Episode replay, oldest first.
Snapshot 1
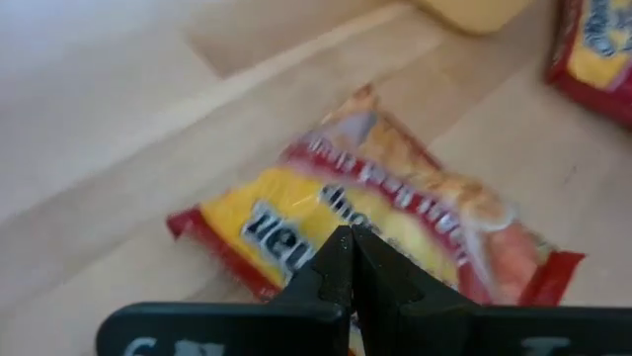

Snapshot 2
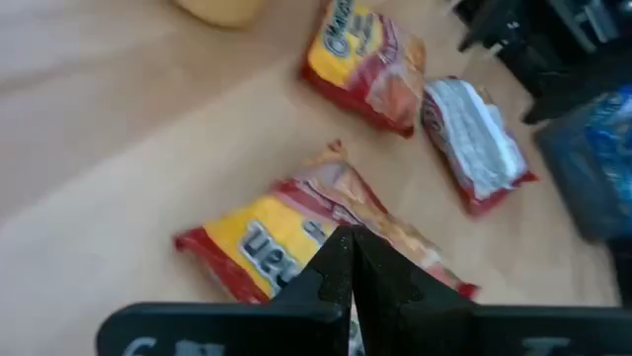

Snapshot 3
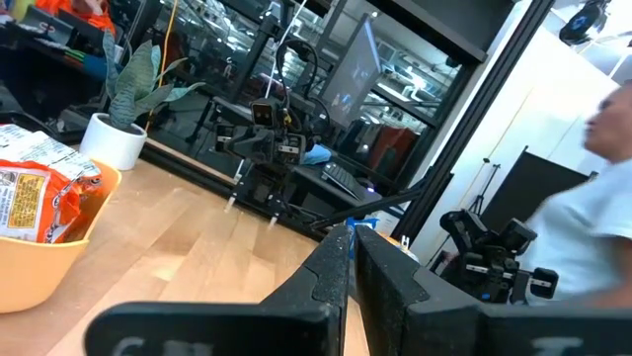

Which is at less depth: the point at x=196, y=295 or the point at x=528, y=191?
the point at x=196, y=295
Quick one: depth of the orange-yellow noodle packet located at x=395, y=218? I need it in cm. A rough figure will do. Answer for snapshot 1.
Estimated at 12 cm.
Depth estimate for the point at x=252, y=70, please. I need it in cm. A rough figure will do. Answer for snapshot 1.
17 cm or so.
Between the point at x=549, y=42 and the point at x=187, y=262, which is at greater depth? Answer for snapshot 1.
Farther: the point at x=549, y=42
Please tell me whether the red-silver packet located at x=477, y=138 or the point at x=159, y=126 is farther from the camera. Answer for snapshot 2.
The red-silver packet located at x=477, y=138 lies farther out.
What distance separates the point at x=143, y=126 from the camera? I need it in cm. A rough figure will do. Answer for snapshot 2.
Estimated at 16 cm.
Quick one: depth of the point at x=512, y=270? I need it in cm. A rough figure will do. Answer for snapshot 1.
The camera is 13 cm from the point at x=512, y=270.
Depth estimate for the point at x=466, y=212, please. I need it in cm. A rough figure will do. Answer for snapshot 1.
Somewhere near 13 cm.
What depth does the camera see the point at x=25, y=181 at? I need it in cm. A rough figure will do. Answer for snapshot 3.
22 cm.
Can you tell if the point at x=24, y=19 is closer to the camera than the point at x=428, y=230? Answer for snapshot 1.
No
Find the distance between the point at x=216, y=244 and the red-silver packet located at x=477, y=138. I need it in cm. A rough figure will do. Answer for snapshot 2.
Estimated: 27 cm.
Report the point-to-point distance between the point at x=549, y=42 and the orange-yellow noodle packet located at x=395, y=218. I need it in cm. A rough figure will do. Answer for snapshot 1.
Just about 26 cm.
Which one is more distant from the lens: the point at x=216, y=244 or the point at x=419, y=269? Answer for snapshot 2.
It would be the point at x=216, y=244.
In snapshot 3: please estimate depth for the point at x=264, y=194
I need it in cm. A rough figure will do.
76 cm, roughly.
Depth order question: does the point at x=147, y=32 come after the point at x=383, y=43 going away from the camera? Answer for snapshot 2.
No
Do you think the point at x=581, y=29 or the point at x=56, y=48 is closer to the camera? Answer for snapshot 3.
It's the point at x=56, y=48.
